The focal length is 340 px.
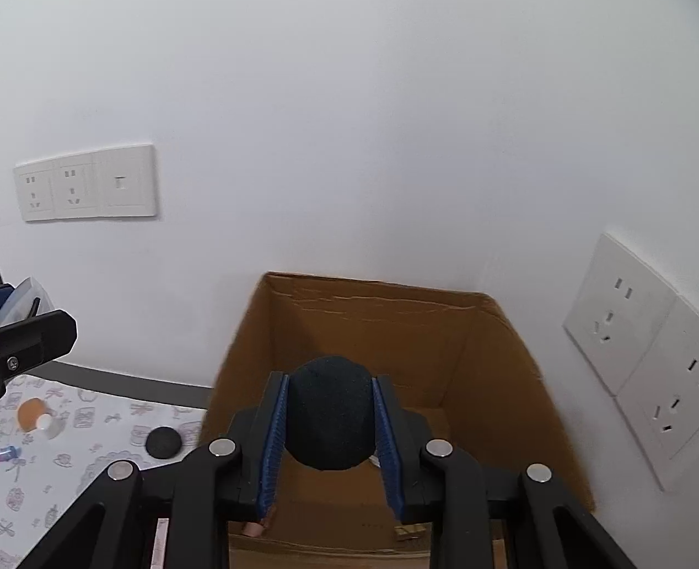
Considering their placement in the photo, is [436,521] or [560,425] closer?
[436,521]

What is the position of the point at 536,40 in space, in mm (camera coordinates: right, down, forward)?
(202, -258, 249)

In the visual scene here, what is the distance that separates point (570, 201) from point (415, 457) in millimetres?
272

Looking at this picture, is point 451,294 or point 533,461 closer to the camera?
point 533,461

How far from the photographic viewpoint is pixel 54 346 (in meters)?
0.092

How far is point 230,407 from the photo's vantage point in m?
0.258

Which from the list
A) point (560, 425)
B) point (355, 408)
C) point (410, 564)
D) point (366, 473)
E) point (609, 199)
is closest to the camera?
point (355, 408)

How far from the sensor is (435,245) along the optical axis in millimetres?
389

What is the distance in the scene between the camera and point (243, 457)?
0.238ft

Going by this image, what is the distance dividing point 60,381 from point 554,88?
0.816 metres

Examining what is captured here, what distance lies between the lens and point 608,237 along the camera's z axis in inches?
7.68

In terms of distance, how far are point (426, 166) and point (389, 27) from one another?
0.154m

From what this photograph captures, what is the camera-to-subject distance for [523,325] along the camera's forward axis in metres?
0.316

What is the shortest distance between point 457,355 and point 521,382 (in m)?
0.146

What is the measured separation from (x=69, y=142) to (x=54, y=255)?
0.175 meters

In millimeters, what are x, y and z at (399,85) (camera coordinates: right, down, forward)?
(53, -198, 294)

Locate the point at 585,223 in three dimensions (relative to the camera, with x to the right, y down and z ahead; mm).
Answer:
(194, -51, 226)

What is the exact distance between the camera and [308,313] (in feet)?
1.344

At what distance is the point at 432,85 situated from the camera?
29.5 centimetres

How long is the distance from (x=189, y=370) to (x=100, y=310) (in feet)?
0.558

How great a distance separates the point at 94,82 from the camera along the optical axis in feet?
0.824

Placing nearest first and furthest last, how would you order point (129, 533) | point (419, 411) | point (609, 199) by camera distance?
point (129, 533) → point (609, 199) → point (419, 411)

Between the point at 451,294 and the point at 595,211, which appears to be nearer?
the point at 595,211
